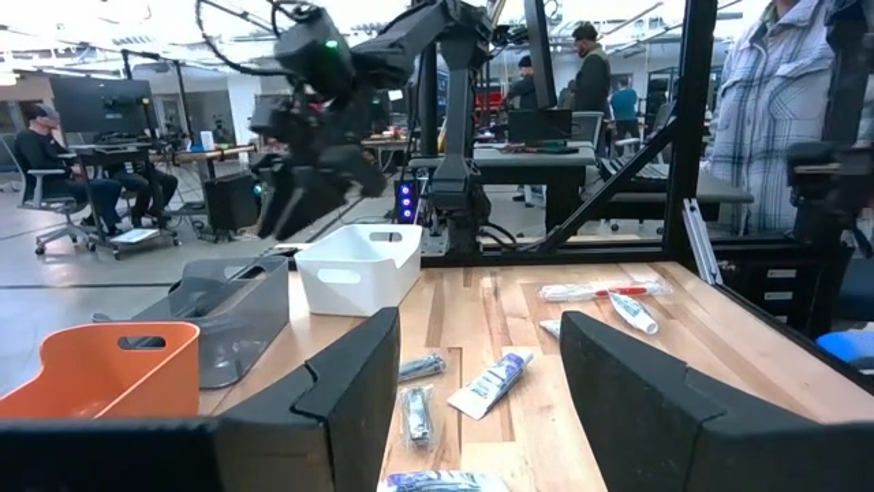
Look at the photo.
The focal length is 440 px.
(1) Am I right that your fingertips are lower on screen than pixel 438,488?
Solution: no
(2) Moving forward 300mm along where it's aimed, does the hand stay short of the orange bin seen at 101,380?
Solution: no
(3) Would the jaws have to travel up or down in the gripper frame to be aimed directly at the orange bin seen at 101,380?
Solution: down
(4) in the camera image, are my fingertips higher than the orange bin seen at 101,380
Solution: yes
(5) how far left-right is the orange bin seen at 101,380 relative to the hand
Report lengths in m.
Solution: left 0.31
